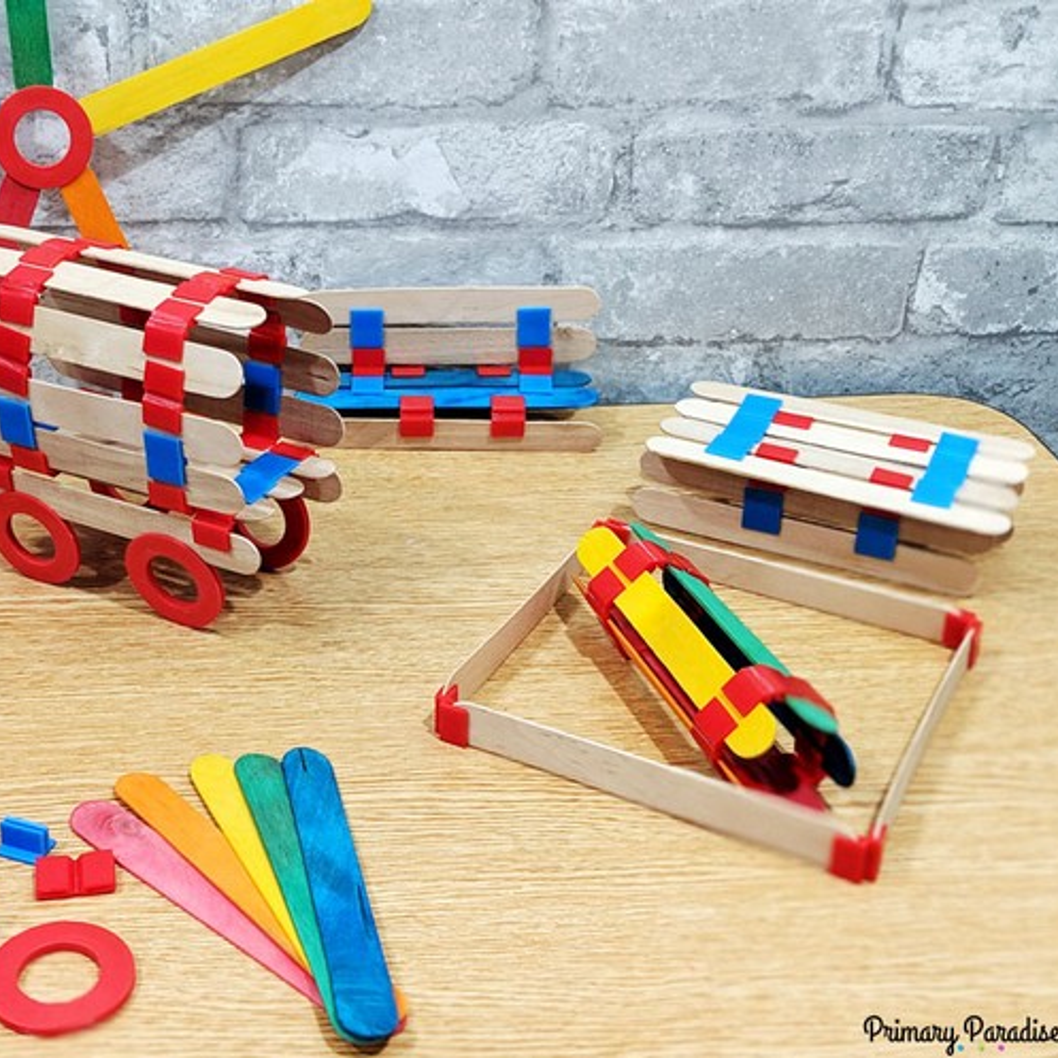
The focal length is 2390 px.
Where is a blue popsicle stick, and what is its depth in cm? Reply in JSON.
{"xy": [339, 899], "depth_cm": 79.8}
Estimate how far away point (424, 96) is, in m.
1.09
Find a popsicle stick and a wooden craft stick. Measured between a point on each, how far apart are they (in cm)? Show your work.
Popsicle stick: at (835, 488), depth ≈ 97.4 cm
Wooden craft stick: at (812, 503), depth ≈ 99.4 cm
Gap in the image plane ≈ 0.8 cm
Depth gap = 99.4 - 97.4 = 2.0 cm
Straight-line distance = sqrt(gap in the image plane^2 + depth gap^2) = sqrt(0.8^2 + 2.0^2) = 2.2 cm
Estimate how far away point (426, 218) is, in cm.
111.9
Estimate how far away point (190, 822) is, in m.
0.84
